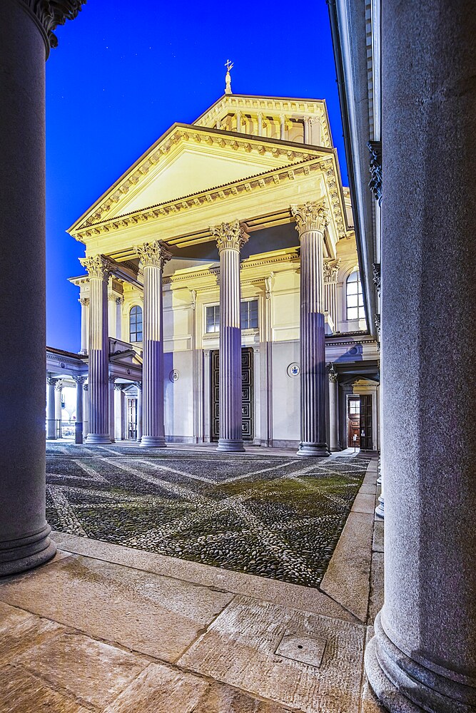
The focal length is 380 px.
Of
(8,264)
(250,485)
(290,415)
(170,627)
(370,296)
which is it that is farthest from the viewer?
(290,415)

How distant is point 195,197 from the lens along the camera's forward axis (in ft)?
48.3

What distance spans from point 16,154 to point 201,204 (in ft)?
43.7

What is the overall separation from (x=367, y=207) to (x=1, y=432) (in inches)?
249

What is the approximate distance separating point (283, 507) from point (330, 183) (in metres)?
12.5

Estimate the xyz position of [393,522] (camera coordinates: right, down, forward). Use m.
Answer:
(0.55, 0.59, 1.35)

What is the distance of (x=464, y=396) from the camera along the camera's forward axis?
1.17 metres

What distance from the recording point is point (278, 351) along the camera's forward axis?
59.2 feet

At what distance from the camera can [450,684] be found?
114 centimetres

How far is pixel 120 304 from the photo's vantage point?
74.7 ft

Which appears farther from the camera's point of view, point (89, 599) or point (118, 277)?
point (118, 277)

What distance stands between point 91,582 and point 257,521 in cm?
180

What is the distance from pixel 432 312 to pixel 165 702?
5.19ft

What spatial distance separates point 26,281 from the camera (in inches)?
98.9

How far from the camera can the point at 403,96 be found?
141 cm

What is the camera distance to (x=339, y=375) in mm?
18594

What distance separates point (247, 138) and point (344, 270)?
7.68 metres

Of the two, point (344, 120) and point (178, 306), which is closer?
point (344, 120)

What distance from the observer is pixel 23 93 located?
255 cm

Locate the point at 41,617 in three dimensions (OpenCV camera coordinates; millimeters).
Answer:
(-938, 1246, 1824)

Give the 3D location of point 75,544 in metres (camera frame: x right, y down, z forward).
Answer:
(-1.23, 1.42, 2.89)

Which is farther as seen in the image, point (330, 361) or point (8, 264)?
point (330, 361)

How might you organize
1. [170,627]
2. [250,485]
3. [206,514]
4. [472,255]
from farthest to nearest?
[250,485] → [206,514] → [170,627] → [472,255]
